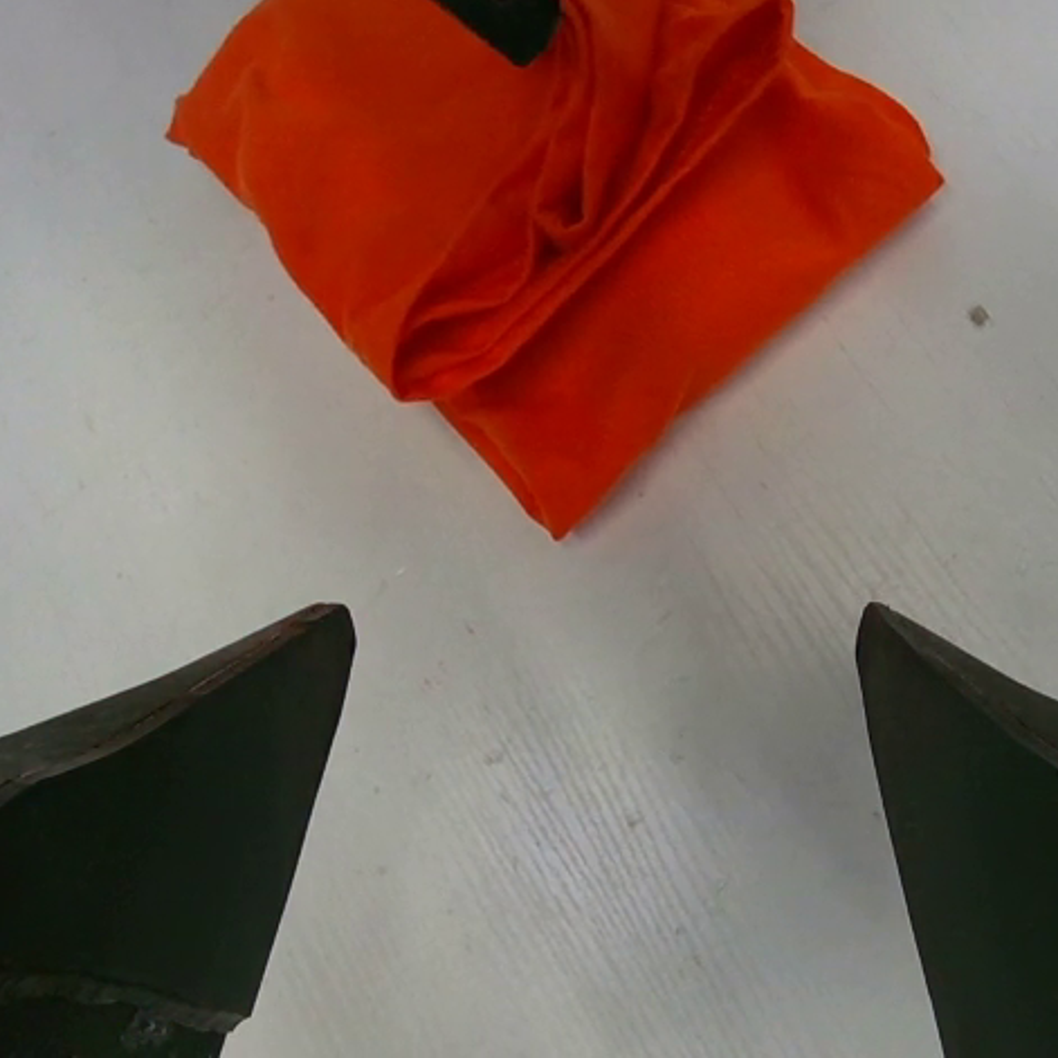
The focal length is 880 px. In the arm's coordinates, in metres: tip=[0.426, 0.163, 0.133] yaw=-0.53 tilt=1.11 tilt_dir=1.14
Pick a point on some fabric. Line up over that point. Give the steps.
Fabric: at (551, 248)
Going straight down, the gripper lands at: (689, 672)
Gap right in the image ≈ -0.031 m
Gap up in the image ≈ 0.112 m
Image right, in the arm's axes = (cos(yaw), sin(yaw)) = (cos(-0.53), sin(-0.53)) = (0.863, -0.506)
Image up, in the arm's axes = (-sin(yaw), cos(yaw)) = (0.506, 0.863)
Move = gap right × image right + gap up × image up = -0.031 × (0.863, -0.506) + 0.112 × (0.506, 0.863) = (0.030, 0.112) m
Goal = tip + move = (0.426, 0.163) + (0.030, 0.112) = (0.456, 0.275) m
Distance to move = √(0.030² + 0.112²) = 0.116 m
Lined up already (within 0.02 m)? 0.116 ≥ 0.02, so no
